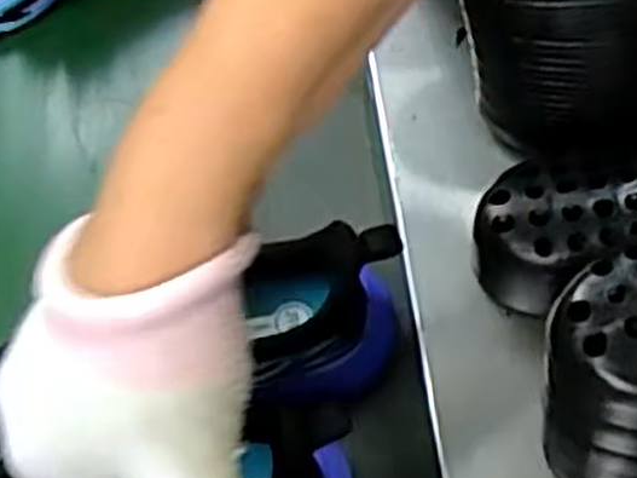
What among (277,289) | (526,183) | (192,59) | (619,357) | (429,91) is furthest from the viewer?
(429,91)

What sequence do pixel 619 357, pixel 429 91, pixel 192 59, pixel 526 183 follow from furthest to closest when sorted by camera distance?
pixel 429 91 → pixel 526 183 → pixel 619 357 → pixel 192 59

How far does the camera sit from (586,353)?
13.65 inches

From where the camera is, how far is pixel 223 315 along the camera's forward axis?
0.880ft

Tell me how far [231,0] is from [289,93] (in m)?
0.03

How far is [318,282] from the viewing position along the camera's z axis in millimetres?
485

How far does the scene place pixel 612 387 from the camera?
0.35m

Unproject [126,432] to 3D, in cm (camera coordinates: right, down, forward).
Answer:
(-5.2, 5.2, 27.2)

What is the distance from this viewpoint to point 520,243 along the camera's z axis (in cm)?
42.4

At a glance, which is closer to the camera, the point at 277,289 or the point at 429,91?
the point at 277,289

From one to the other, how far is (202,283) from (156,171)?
32 millimetres

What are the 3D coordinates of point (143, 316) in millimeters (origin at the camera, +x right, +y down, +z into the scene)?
(-45, 20, 258)

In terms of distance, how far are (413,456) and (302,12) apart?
288mm

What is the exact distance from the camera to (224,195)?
261 millimetres

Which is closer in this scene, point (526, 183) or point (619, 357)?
point (619, 357)

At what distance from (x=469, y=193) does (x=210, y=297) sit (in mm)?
267

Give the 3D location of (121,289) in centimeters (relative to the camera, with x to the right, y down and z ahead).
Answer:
(-5.1, 1.3, 26.1)

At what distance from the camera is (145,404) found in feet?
0.88

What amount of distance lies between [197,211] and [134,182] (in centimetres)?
1.8

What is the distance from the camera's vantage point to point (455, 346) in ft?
1.60

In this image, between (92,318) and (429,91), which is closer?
(92,318)

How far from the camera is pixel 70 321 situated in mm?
265

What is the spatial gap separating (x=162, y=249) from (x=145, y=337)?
2.3cm
